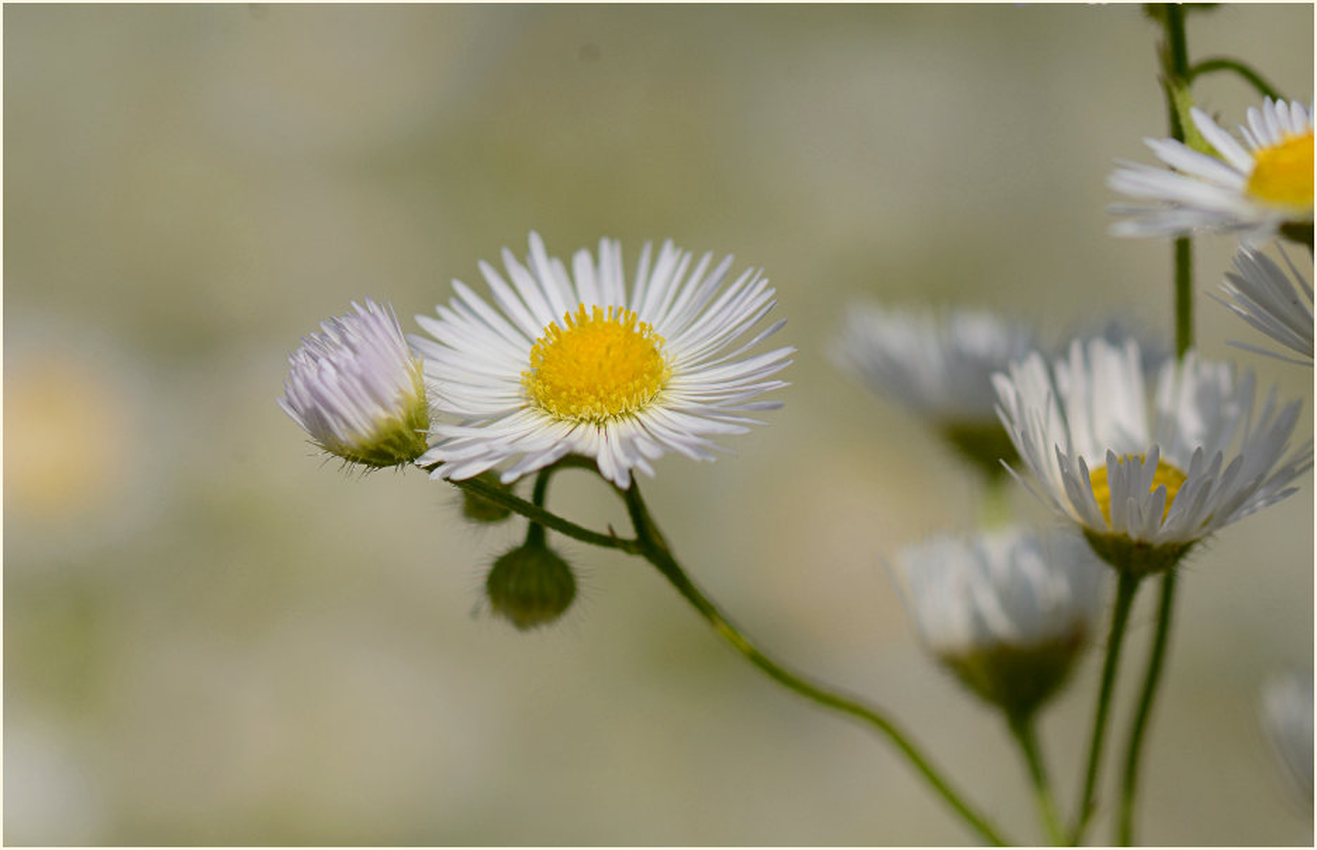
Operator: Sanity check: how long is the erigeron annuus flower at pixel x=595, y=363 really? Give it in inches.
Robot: 0.6 inches
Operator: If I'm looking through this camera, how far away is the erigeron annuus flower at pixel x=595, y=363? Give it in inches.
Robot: 3.4 inches
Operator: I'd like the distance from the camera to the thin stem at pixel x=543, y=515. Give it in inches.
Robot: 3.1 inches
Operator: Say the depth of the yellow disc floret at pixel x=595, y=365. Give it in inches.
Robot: 3.4 inches
